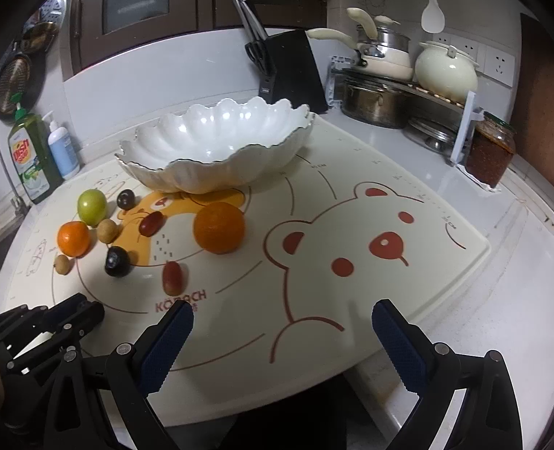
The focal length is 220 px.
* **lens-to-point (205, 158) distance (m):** 0.328
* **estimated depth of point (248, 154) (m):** 0.195
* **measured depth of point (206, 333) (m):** 0.139
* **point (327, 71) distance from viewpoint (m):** 0.511
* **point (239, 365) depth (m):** 0.123
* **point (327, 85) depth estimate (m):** 0.539
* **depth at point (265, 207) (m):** 0.241
